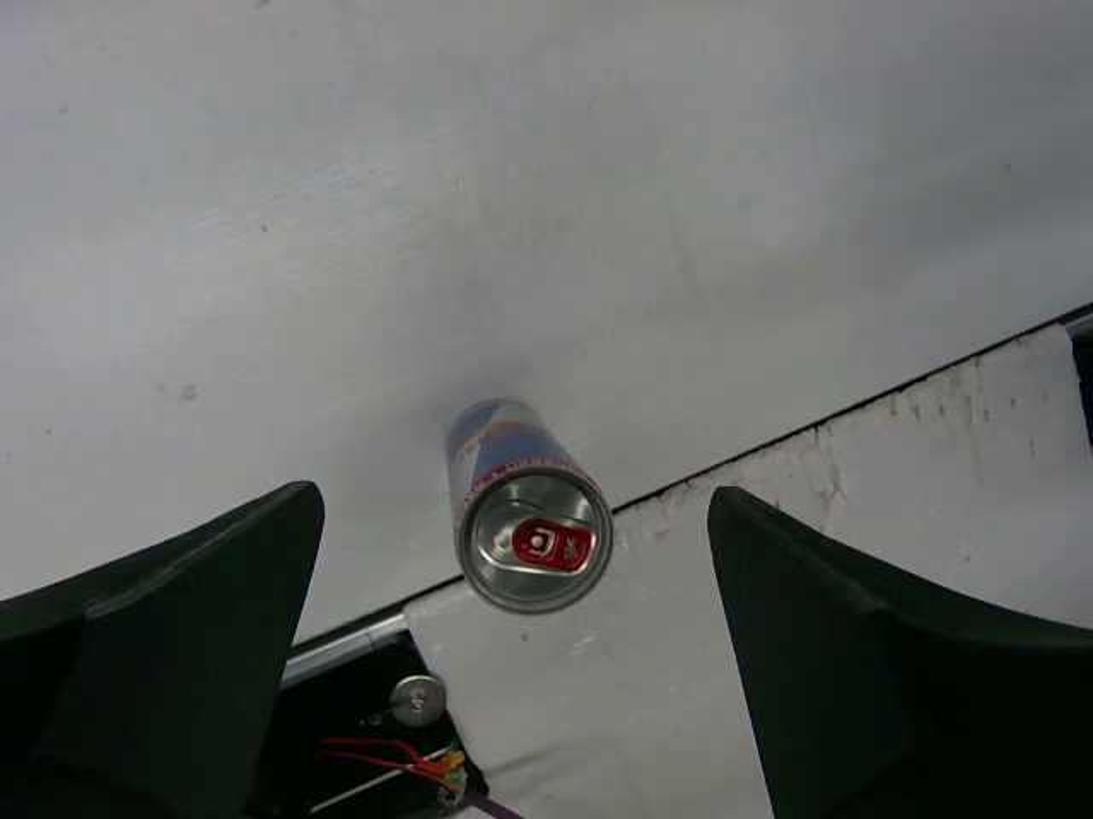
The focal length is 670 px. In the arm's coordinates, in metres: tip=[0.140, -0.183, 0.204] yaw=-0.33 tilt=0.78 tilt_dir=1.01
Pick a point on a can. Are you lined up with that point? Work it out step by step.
Can: at (533, 521)
Where the gripper would land if lowered straight down: (449, 406)
Error right in the picture ≈ 0.016 m
Error up in the picture ≈ -0.023 m
Picture right, in the arm's axes = (cos(yaw), sin(yaw)) = (cos(-0.33), sin(-0.33)) = (0.946, -0.324)
Picture up, in the arm's axes = (-sin(yaw), cos(yaw)) = (0.324, 0.946)
Move = error right × picture right + error up × picture up = 0.016 × (0.946, -0.324) + (-0.023) × (0.324, 0.946) = (0.008, -0.027) m
Target = tip + move = (0.140, -0.183) + (0.008, -0.027) = (0.148, -0.210) m
Length of the move = √(0.008² + (-0.027)²) = 0.028 m
Lined up (within 0.02 m)? 0.028 ≥ 0.02, so no
